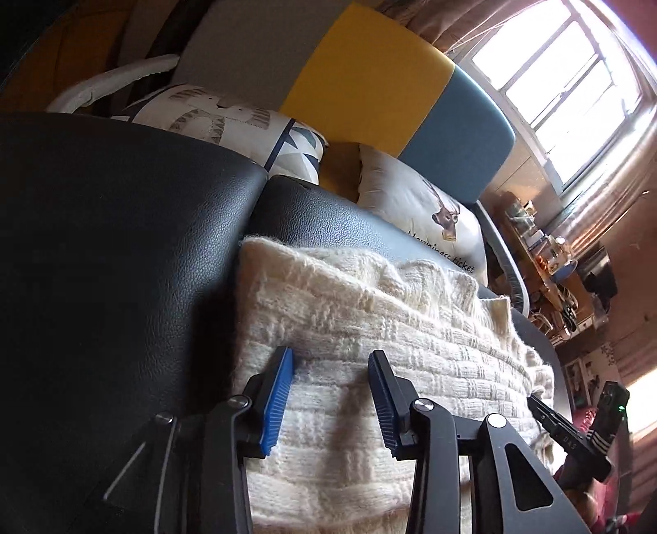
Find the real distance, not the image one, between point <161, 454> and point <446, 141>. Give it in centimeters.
It comes to 89.8 cm.
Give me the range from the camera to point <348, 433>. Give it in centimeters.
Looks like 11.2 cm.
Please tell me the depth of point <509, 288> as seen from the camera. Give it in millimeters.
I'd estimate 626 mm.
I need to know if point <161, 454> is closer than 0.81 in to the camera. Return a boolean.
false
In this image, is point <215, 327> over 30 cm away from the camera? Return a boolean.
false
